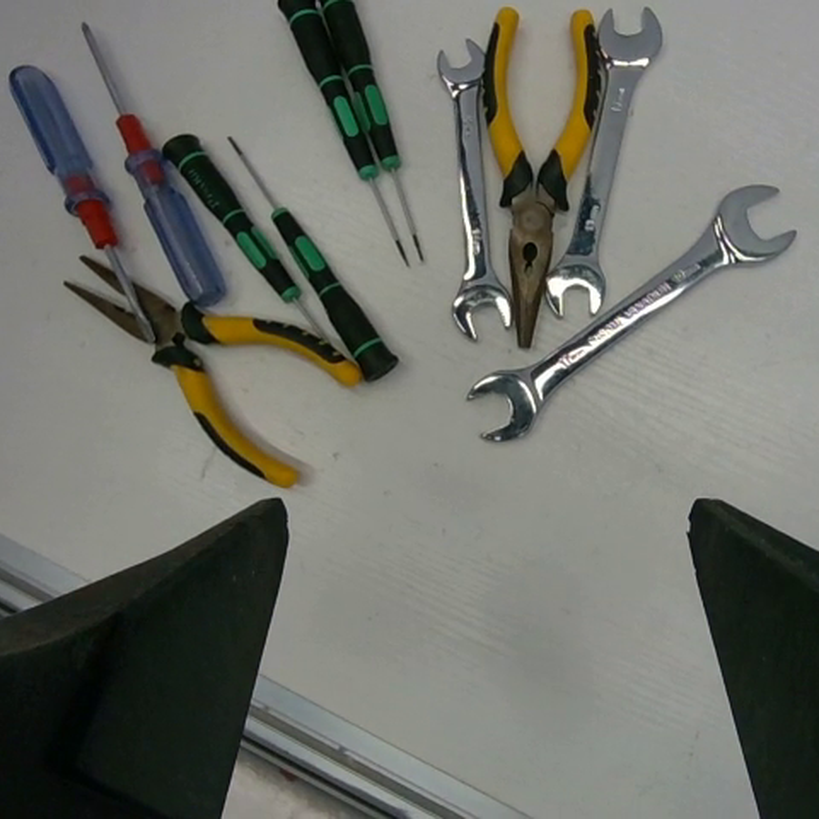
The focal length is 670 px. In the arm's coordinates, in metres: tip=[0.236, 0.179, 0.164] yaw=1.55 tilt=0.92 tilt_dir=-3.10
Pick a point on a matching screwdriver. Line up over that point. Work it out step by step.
Matching screwdriver: at (50, 123)
Where the gripper would land: (515, 490)
Offset right in the image ≈ -0.229 m
Offset up in the image ≈ 0.183 m
Image right, in the arm's axes = (cos(yaw), sin(yaw)) = (cos(1.55), sin(1.55)) = (0.021, 1.000)
Image up, in the arm's axes = (-sin(yaw), cos(yaw)) = (-1.000, 0.021)
Move = offset right * image right + offset up * image up = -0.229 * (0.021, 1.000) + 0.183 * (-1.000, 0.021) = (-0.188, -0.225) m
Target = tip + move = (0.236, 0.179) + (-0.188, -0.225) = (0.048, -0.046) m
Distance to move = sqrt((-0.188)^2 + (-0.225)^2) = 0.293 m
Lined up before moving (within 0.02 m)? 0.293 >= 0.02, so no
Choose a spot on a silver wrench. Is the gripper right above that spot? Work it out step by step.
Silver wrench: at (482, 289)
Where the gripper would land: (515, 490)
Offset right in the image ≈ -0.015 m
Offset up in the image ≈ 0.098 m
Image right, in the arm's axes = (cos(yaw), sin(yaw)) = (cos(1.55), sin(1.55)) = (0.021, 1.000)
Image up, in the arm's axes = (-sin(yaw), cos(yaw)) = (-1.000, 0.021)
Move = offset right * image right + offset up * image up = -0.015 * (0.021, 1.000) + 0.098 * (-1.000, 0.021) = (-0.098, -0.013) m
Target = tip + move = (0.236, 0.179) + (-0.098, -0.013) = (0.138, 0.166) m
Distance to move = sqrt((-0.098)^2 + (-0.013)^2) = 0.099 m
Lined up (within 0.02 m)? 0.099 >= 0.02, so no
